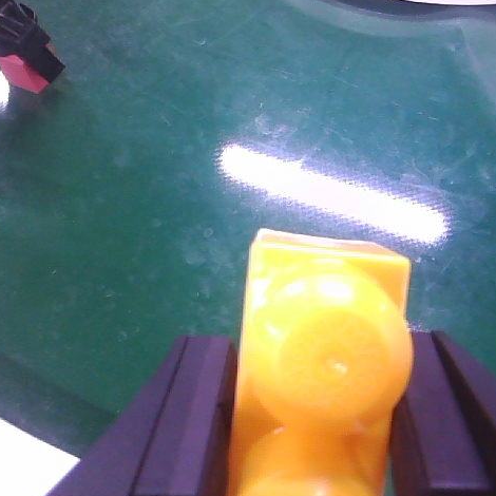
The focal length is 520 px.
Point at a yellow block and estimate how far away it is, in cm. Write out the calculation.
Pixel: (326, 353)
Opposite edges: (238, 365), (406, 381)
Size in the image = sqrt((406 - 238)**2 + (381 - 365)**2) = 169 px
Real size ~ 3.0 cm
Distance = focal length * real size / size in the image = 520 * 3.0 / 169 = 9.2 cm
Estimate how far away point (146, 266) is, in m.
0.39
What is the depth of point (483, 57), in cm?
52.3
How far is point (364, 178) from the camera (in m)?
0.44
